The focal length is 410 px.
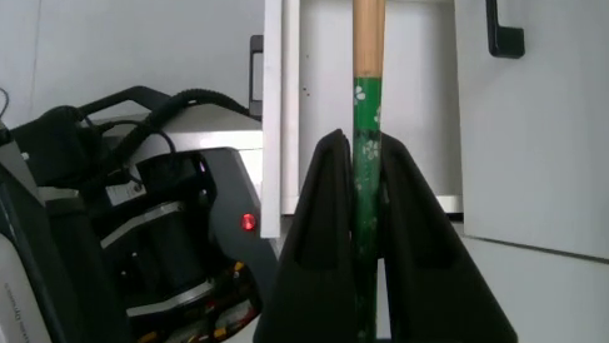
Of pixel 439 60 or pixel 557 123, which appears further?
pixel 439 60

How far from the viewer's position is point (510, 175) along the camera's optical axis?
279 mm

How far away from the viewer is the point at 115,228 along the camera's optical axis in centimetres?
69.9

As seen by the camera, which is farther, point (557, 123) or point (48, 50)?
point (48, 50)

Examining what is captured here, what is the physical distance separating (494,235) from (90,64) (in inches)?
36.18

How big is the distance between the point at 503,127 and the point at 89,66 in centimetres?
90.8

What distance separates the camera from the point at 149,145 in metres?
0.68

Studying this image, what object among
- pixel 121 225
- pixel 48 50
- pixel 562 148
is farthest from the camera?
pixel 48 50

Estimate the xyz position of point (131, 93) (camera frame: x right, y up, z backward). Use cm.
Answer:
(-29.5, 13.5, -71.4)

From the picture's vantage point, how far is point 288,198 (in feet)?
1.36

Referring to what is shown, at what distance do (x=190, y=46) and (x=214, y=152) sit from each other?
1.171 feet

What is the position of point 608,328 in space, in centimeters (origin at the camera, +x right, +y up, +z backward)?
(14.7, -7.6, -18.9)

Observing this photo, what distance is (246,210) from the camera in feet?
2.21

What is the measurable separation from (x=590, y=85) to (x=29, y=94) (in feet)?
3.42

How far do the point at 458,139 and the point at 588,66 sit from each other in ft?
1.06

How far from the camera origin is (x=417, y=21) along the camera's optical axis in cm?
52.3

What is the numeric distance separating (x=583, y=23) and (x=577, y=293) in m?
0.14

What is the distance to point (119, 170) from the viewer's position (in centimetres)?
68.2

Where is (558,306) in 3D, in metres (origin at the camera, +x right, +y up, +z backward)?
(0.147, -0.078, -0.227)

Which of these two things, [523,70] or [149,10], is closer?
[523,70]

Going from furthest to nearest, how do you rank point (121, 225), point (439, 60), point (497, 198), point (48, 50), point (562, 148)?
point (48, 50) → point (121, 225) → point (439, 60) → point (497, 198) → point (562, 148)

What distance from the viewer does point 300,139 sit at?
1.845 ft

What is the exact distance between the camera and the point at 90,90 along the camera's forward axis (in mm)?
917
